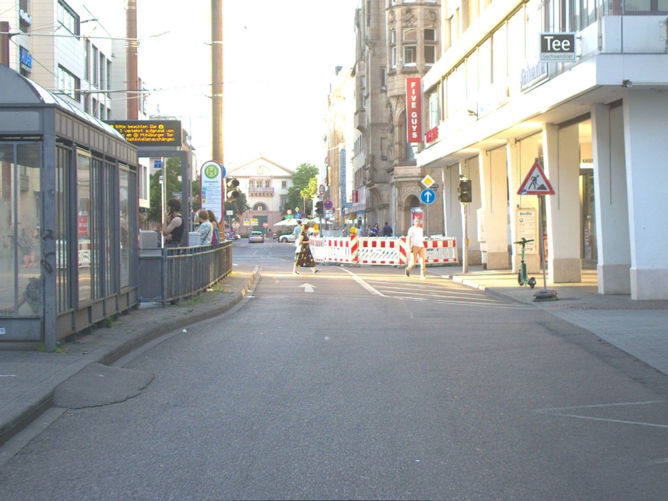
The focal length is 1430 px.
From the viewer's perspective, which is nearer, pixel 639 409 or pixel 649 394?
pixel 639 409

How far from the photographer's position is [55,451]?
9.42m

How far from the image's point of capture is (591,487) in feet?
28.0

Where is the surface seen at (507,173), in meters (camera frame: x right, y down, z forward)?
(5.99, -2.66, 49.57)

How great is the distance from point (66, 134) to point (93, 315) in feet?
9.23

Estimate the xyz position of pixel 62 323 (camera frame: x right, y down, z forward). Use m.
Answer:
(-2.84, 0.76, 14.95)

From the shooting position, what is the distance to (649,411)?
40.3ft

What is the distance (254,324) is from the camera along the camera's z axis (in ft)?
71.2

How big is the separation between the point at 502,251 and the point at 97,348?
35.0 meters

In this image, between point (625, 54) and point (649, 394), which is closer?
point (649, 394)

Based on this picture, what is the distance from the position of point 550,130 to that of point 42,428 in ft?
103

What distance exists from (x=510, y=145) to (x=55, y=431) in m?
38.9

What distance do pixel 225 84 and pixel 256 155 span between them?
252 centimetres

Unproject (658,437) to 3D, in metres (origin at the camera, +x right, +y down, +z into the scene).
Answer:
(2.43, 1.39, 10.76)

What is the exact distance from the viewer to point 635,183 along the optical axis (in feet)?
104

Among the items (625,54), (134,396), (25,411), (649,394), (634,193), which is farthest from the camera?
(634,193)

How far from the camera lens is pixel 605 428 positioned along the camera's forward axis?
1120cm

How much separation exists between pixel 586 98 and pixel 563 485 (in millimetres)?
22977

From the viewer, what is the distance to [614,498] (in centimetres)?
832

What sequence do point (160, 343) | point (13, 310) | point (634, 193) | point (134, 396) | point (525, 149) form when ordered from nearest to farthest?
point (134, 396)
point (13, 310)
point (160, 343)
point (634, 193)
point (525, 149)

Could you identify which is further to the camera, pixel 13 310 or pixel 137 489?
pixel 13 310

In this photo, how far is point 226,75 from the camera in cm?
4662

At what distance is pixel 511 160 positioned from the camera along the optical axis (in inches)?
1951
